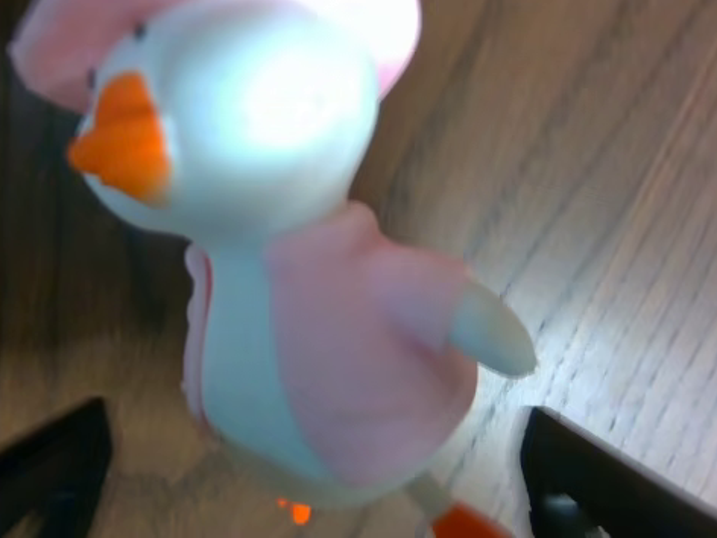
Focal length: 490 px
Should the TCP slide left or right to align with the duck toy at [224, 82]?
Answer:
left
